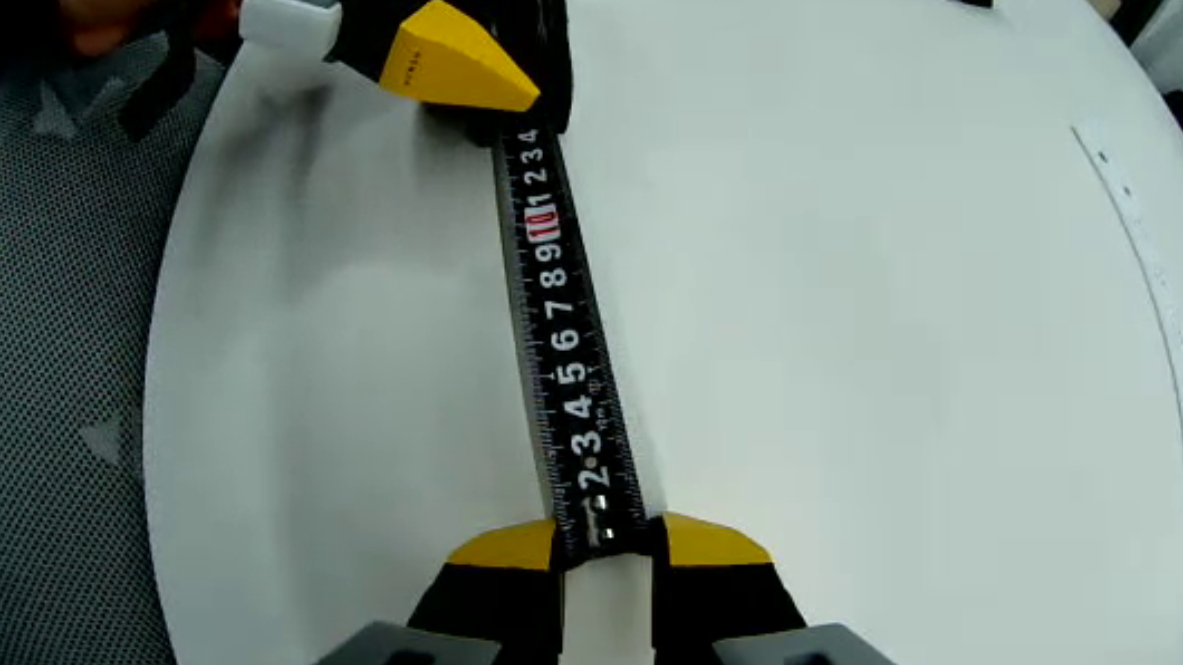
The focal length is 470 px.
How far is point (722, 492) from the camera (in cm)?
12.7
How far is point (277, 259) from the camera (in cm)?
15.3
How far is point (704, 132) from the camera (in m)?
0.17
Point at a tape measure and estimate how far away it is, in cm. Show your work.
Location: (572, 398)
Edge pixels: (521, 351), (603, 333)
Size in pixels = sqrt((603 - 521)^2 + (351 - 333)^2) = 84 px
Actual size: about 2.3 cm
Distance from the camera = focal length * actual size / size in pixels = 470 * 2.3 / 84 = 12.9 cm
